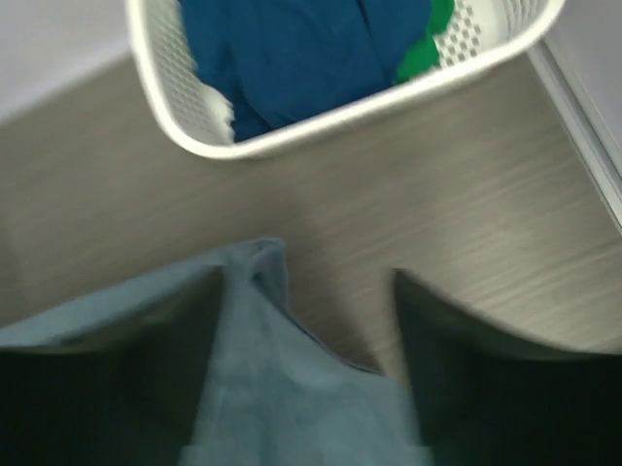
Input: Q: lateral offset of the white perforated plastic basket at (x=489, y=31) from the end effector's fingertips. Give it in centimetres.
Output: Estimate: 17 centimeters right.
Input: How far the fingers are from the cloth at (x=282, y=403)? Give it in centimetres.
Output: Close to 25 centimeters.
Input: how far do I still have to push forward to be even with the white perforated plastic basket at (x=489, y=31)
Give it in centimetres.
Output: About 31 centimeters along the axis.
